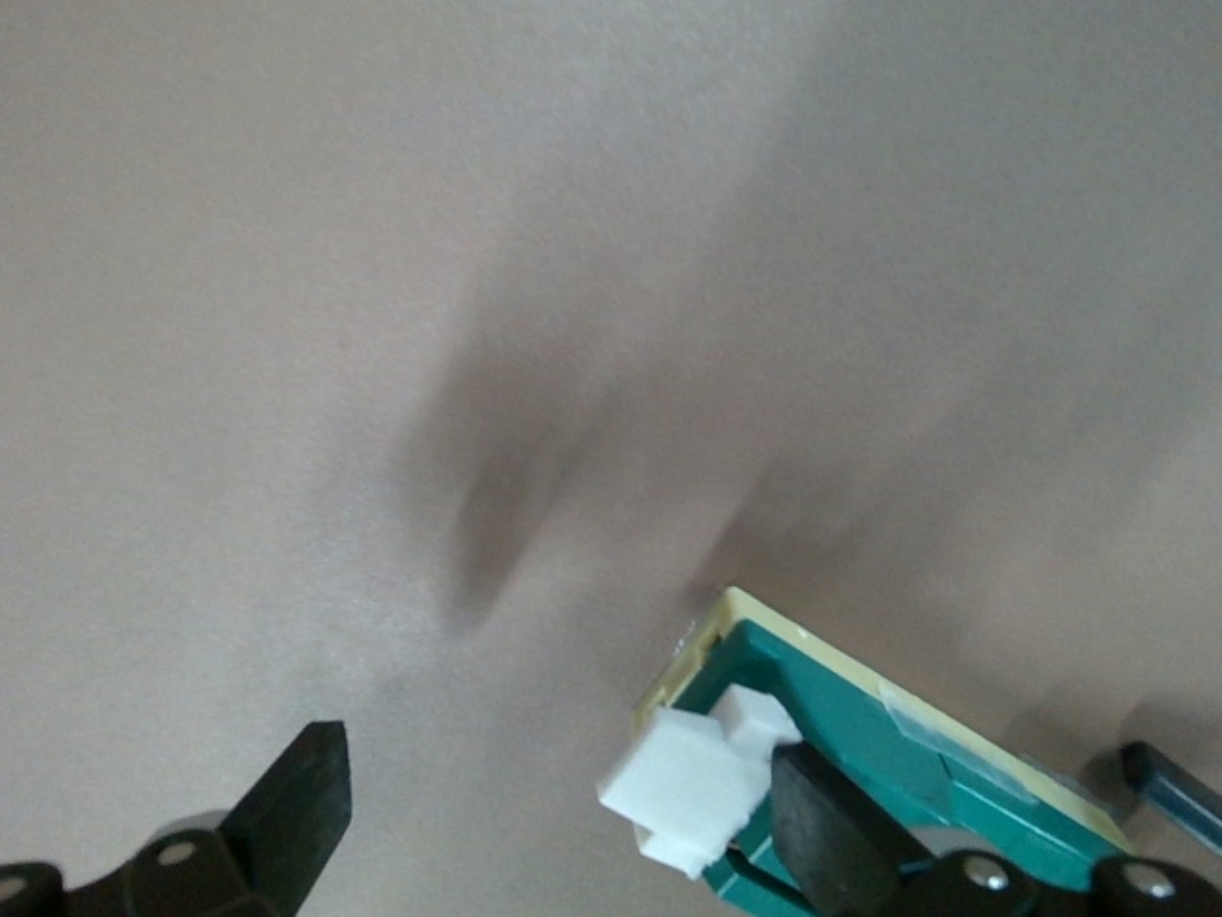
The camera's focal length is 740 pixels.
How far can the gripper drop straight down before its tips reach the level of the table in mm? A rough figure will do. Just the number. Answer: 20
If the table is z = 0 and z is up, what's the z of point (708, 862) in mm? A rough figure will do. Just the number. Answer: 43
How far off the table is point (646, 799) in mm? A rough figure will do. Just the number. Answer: 42
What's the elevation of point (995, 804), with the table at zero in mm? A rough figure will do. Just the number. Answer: 33
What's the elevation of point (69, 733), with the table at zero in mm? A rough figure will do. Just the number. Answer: 0
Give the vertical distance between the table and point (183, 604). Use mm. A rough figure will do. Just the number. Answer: 0
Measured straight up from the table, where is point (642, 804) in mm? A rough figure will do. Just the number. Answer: 42
